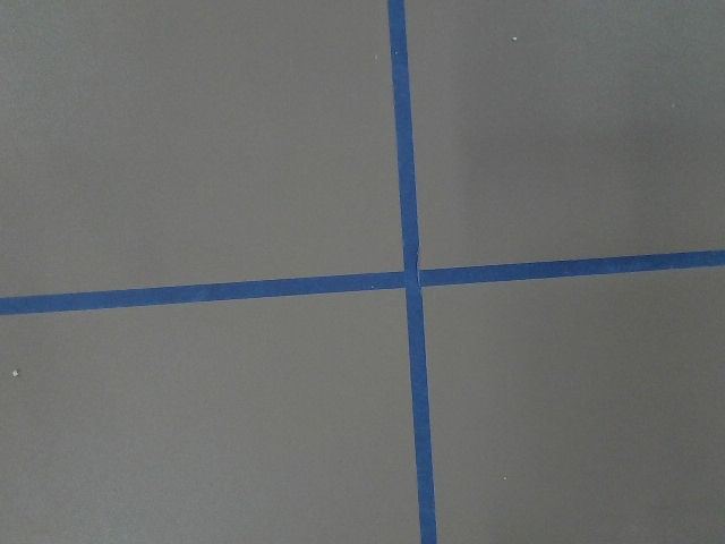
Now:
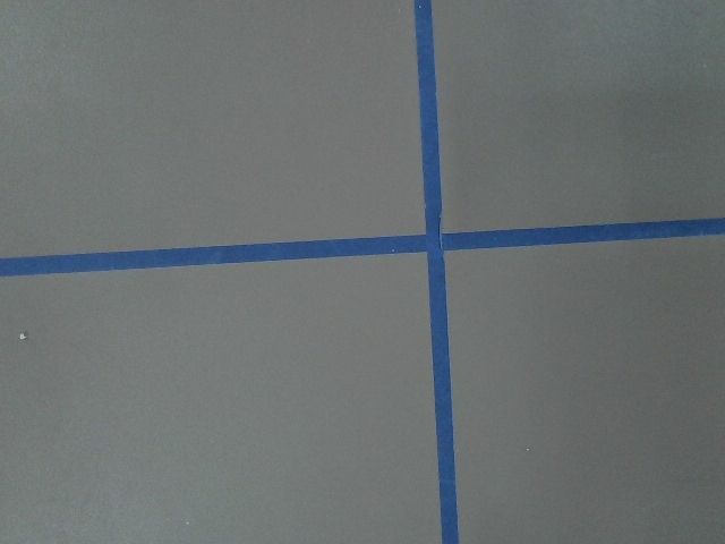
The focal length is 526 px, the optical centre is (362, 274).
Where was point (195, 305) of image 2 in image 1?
[181, 341]
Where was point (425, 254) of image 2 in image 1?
[403, 290]
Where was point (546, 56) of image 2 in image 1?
[519, 98]
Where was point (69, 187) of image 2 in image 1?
[60, 229]
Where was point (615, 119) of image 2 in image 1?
[587, 158]
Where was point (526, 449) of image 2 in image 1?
[503, 478]
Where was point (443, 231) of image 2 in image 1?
[420, 268]
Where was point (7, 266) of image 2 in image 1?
[0, 305]
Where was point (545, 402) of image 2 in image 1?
[521, 433]
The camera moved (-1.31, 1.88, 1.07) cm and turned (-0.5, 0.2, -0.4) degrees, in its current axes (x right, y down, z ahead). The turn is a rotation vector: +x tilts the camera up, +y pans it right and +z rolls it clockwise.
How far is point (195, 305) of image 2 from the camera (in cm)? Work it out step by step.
Same point in image 1: (181, 341)
Lens distortion: small
Without the rotation = (181, 341) rotated by (0.5, -0.2, 0.4) degrees = (179, 335)
Parallax in y = 335 − 305 = 30 px
Pixels from centre = 335 − 274 = 61 px
Depth = (focal length × move down − pixels from centre × move ahead) / parallax = (526 × 1.88 − 61 × 1.07) / 30 = (988.88 − 65.27) / 30 = 923.61 / 30 = 30.8 cm
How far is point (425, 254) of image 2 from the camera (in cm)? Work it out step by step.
Same point in image 1: (403, 290)
Lens distortion: small
Without the rotation = (403, 290) rotated by (0.5, -0.2, 0.4) degrees = (401, 286)
Parallax in y = 286 − 254 = 32 px
Pixels from centre = 286 − 274 = 12 px
Depth = (focal length × move down − pixels from centre × move ahead) / parallax = (526 × 1.88 − 12 × 1.07) / 32 = (988.88 − 12.84) / 32 = 976.04 / 32 = 30.5 cm
